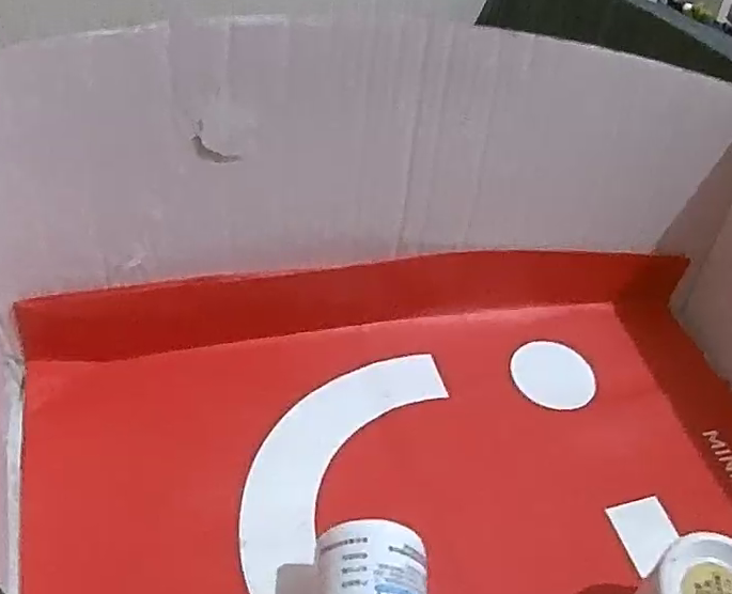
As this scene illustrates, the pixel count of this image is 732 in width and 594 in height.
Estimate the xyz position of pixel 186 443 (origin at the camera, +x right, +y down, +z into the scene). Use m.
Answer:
(-0.053, 0.042, 0.184)

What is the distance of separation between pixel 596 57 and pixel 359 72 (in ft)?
0.259

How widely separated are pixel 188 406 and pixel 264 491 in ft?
0.129

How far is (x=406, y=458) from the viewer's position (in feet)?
0.628

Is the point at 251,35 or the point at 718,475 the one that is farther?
the point at 718,475

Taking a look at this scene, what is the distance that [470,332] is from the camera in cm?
23.8

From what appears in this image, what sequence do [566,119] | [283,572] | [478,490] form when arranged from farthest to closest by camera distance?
1. [566,119]
2. [478,490]
3. [283,572]

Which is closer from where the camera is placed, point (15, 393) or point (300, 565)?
point (300, 565)

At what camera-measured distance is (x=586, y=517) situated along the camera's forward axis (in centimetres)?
18.2

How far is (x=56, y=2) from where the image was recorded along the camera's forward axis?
0.958 meters

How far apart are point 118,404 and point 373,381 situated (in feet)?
0.271

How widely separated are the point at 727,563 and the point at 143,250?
0.611ft

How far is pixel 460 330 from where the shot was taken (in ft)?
0.782

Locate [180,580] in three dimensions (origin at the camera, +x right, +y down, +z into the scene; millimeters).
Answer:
(-47, 70, 150)

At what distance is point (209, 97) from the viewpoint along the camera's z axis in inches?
6.85

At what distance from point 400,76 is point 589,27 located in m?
0.924

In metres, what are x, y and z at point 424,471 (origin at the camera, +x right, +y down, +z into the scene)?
(0.018, 0.051, 0.188)

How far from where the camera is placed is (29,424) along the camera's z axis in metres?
0.181

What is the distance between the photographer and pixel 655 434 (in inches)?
8.34

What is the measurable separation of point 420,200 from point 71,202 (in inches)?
4.25

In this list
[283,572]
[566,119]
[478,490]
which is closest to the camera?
[283,572]

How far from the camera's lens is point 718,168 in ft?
0.761

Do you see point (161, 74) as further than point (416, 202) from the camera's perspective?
No
